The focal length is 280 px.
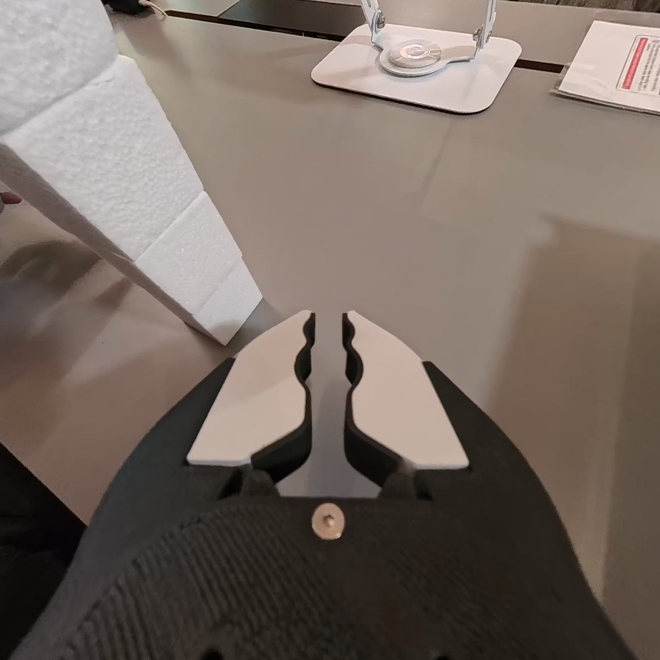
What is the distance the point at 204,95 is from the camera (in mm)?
364

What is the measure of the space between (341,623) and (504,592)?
2.5cm

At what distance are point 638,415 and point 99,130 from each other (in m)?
0.291

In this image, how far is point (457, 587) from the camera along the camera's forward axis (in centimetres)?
4.3

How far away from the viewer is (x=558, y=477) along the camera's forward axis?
0.154 m

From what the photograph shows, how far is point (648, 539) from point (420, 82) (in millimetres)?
443

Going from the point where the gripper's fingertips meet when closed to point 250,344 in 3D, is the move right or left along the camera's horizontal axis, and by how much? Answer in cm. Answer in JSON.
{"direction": "left", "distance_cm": 2.9}

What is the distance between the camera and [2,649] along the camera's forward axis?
182mm

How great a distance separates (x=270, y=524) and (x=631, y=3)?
11.031ft

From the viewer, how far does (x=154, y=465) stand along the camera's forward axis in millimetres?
63

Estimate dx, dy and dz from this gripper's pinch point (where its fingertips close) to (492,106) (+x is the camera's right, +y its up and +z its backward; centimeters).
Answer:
(17.8, 23.8, -15.7)

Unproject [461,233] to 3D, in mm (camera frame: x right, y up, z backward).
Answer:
(110, 81, -233)

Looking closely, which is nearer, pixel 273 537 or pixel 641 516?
pixel 273 537

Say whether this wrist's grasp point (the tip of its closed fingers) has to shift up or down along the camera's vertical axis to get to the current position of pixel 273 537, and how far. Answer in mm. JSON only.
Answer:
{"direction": "down", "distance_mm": 43}

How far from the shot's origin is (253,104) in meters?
0.345

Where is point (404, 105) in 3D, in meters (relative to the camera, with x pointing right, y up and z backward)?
(0.085, 0.257, -0.317)

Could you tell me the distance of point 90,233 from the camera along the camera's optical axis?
11.0 cm

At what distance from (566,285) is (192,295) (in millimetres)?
256

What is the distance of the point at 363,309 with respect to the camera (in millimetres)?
211

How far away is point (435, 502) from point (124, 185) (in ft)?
0.458

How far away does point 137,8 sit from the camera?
499 mm

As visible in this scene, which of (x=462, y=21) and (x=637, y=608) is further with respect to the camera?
(x=462, y=21)

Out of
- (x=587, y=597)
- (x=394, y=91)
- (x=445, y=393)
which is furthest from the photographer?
(x=394, y=91)

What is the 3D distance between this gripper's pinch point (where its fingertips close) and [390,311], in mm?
77

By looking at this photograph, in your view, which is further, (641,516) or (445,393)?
(641,516)

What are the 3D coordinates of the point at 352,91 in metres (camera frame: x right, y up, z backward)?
(0.027, 0.291, -0.338)

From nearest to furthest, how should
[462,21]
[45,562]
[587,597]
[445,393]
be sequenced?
[587,597] → [445,393] → [45,562] → [462,21]
